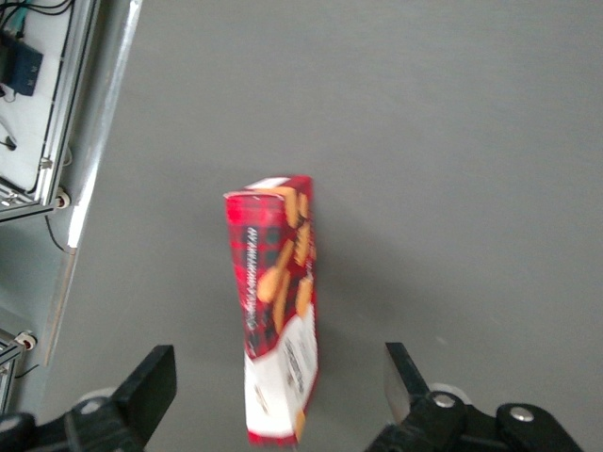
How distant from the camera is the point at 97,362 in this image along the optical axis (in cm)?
44.9

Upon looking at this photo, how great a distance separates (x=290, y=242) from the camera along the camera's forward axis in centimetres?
28.7

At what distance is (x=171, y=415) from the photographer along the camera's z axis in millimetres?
449

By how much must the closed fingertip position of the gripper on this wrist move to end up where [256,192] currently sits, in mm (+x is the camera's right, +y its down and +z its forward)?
(-22, -80, 99)

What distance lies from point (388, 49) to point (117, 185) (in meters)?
0.300

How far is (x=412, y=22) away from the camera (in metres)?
0.298

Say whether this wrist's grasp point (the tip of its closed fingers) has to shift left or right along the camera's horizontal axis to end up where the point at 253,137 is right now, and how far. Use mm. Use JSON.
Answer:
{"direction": "left", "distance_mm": 35}

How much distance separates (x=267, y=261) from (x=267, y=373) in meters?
0.092

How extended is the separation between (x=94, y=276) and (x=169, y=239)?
110mm

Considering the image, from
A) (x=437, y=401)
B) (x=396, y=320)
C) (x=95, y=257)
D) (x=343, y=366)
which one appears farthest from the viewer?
(x=95, y=257)

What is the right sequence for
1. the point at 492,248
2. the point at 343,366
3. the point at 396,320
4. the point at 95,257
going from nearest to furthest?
the point at 492,248 < the point at 396,320 < the point at 343,366 < the point at 95,257

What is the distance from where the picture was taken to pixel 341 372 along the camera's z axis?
38.9 cm

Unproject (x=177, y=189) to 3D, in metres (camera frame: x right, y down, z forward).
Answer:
(-0.130, -0.042, 0.373)

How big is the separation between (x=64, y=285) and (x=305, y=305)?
29.8 centimetres

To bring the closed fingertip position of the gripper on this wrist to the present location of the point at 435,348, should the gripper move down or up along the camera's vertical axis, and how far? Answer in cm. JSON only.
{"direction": "down", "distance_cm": 6.5}

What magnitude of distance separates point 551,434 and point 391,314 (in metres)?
0.277

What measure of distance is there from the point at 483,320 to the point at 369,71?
0.252m

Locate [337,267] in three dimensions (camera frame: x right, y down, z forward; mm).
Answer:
(33, 36, 361)

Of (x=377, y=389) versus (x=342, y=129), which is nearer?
(x=342, y=129)

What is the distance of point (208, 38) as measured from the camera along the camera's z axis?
13.05 inches

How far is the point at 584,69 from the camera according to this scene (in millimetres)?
283

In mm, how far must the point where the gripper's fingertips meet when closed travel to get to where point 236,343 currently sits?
259

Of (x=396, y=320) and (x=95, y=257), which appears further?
(x=95, y=257)

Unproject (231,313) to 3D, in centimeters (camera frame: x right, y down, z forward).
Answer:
(-7.9, 8.9, 39.6)

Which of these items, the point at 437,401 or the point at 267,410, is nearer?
the point at 437,401

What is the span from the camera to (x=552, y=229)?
1.034 feet

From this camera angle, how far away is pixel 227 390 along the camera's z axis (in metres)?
0.423
